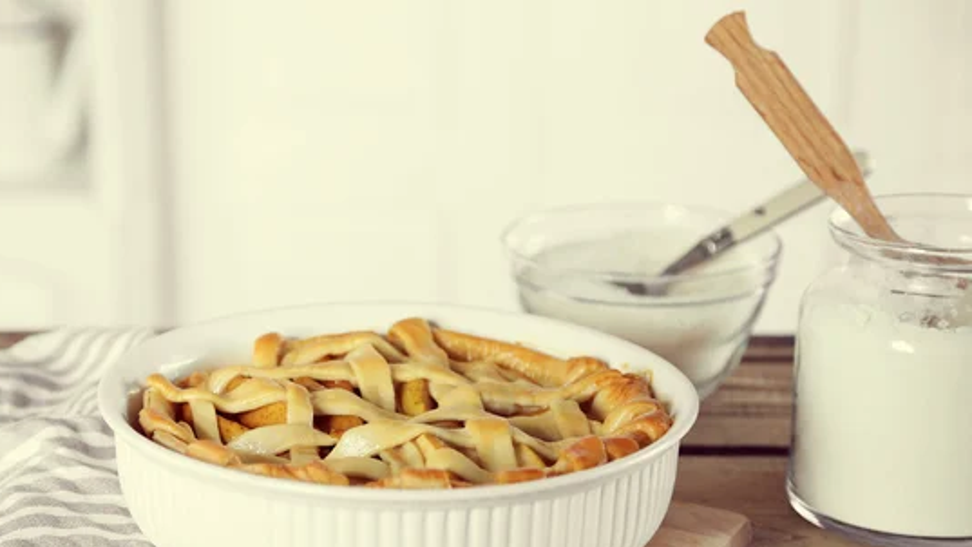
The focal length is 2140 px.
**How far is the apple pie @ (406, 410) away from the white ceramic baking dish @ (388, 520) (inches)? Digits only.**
6.1

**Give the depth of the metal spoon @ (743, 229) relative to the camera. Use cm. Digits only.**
129.2

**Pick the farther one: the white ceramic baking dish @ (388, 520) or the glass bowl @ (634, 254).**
glass bowl

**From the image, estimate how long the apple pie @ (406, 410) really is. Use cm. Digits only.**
26.5

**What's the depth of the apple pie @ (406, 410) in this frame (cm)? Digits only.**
110.7

